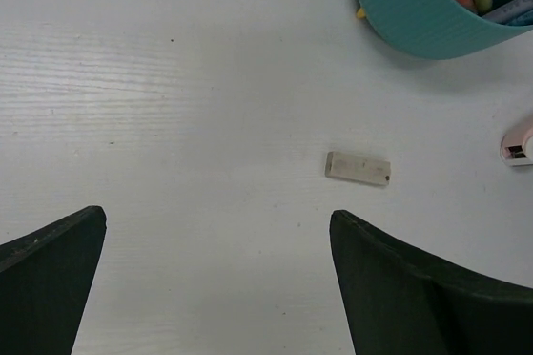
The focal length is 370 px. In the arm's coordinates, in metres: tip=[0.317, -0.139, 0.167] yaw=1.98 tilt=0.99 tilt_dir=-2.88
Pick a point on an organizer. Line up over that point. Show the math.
Organizer: pixel (411, 11)
Where the gripper would land: (182, 211)
Gap right in the picture ≈ 0.153 m
Gap up in the picture ≈ 0.142 m
Picture right, in the arm's axes = (cos(yaw), sin(yaw)) = (cos(1.98), sin(1.98)) = (-0.398, 0.917)
Picture up, in the arm's axes = (-sin(yaw), cos(yaw)) = (-0.917, -0.398)
Move = gap right × picture right + gap up × picture up = 0.153 × (-0.398, 0.917) + 0.142 × (-0.917, -0.398) = (-0.191, 0.084) m
Goal = tip + move = (0.317, -0.139) + (-0.191, 0.084) = (0.126, -0.055) m
Length of the move = √((-0.191)² + 0.084²) = 0.209 m
Lined up to begin with (within 0.02 m)? 0.209 ≥ 0.02, so no
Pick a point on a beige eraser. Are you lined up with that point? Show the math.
Beige eraser: pixel (343, 166)
Where the gripper would land: (182, 211)
Gap right in the picture ≈ 0.131 m
Gap up in the picture ≈ 0.037 m
Picture right, in the arm's axes = (cos(yaw), sin(yaw)) = (cos(1.98), sin(1.98)) = (-0.398, 0.917)
Picture up, in the arm's axes = (-sin(yaw), cos(yaw)) = (-0.917, -0.398)
Move = gap right × picture right + gap up × picture up = 0.131 × (-0.398, 0.917) + 0.037 × (-0.917, -0.398) = (-0.086, 0.105) m
Goal = tip + move = (0.317, -0.139) + (-0.086, 0.105) = (0.231, -0.034) m
Length of the move = √((-0.086)² + 0.105²) = 0.136 m
Lined up (within 0.02 m)? 0.136 ≥ 0.02, so no
